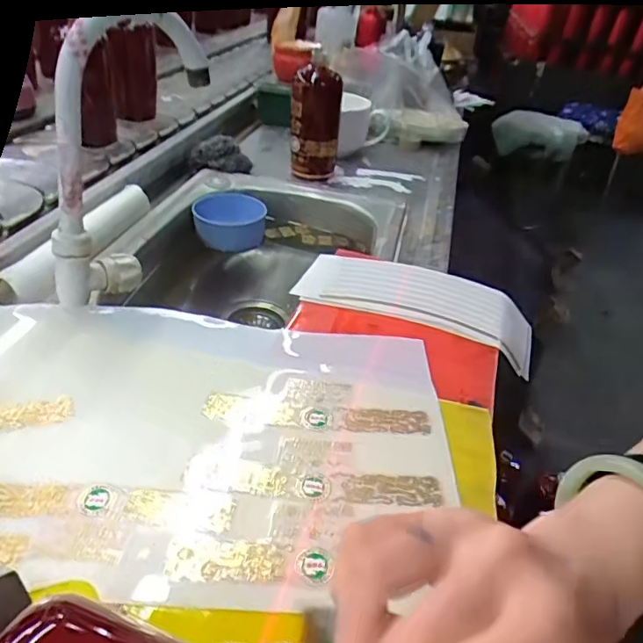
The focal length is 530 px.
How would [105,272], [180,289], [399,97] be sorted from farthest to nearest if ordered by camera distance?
[399,97]
[180,289]
[105,272]

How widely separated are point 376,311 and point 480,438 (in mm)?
194

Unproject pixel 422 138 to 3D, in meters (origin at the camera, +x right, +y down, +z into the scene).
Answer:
(0.206, -0.371, 1.072)

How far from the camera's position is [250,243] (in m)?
0.845

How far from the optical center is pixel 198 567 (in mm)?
339

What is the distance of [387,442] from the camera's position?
428 millimetres

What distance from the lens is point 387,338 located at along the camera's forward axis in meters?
0.547

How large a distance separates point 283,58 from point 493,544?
3.454 feet

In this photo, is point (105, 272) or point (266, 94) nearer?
point (105, 272)

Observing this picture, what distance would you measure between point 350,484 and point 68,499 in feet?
0.654

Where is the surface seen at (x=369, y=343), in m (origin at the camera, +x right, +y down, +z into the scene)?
(0.048, 0.022, 0.534)

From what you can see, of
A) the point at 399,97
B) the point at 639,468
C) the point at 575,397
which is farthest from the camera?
the point at 575,397

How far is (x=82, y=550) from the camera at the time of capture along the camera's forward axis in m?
0.342

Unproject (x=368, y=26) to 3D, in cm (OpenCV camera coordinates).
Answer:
(12.1, -76.2, 136.8)

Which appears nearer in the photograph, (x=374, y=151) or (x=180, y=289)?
(x=180, y=289)

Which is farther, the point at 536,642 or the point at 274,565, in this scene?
the point at 274,565

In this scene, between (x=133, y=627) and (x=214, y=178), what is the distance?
28.81 inches

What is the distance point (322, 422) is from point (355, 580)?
263 mm

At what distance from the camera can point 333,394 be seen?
0.464 metres

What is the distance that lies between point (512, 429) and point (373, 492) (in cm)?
101.8

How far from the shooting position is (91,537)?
1.145 feet

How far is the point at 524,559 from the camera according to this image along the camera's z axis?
0.179 metres

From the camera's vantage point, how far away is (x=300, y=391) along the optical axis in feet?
1.535
